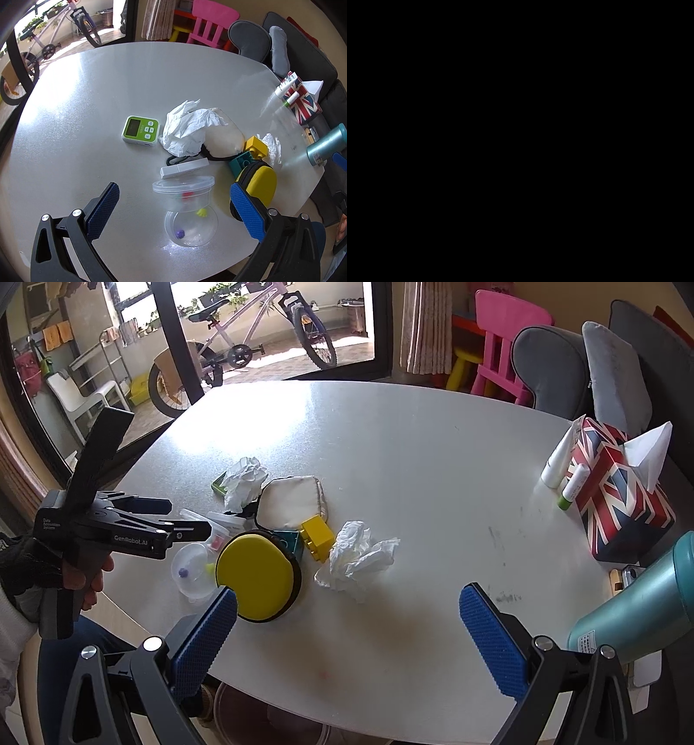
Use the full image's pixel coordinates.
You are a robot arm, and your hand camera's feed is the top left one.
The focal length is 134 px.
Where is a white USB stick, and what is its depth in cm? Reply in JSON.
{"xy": [184, 168], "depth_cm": 14.6}
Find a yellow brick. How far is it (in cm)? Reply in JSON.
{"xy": [257, 146], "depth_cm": 16.5}
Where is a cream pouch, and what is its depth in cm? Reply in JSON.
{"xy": [226, 139], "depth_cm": 17.7}
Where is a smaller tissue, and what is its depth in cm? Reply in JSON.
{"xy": [273, 149], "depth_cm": 16.7}
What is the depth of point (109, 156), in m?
0.153
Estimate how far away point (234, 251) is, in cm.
12.7
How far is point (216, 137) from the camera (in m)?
0.176
